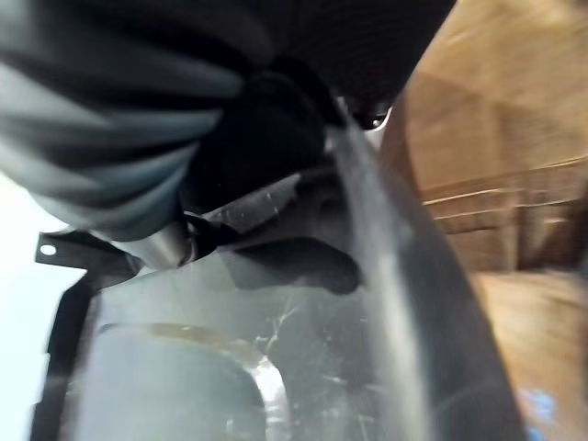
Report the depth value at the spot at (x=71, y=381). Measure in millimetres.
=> approximately 180 millimetres
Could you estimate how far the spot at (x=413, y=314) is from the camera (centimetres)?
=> approximately 10.0 centimetres
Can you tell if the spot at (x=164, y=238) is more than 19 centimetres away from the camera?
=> no
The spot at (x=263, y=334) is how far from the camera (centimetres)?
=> approximately 13.3 centimetres
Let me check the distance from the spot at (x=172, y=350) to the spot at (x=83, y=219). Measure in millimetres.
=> approximately 102 millimetres
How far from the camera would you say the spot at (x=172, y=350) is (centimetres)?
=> approximately 15.2 centimetres
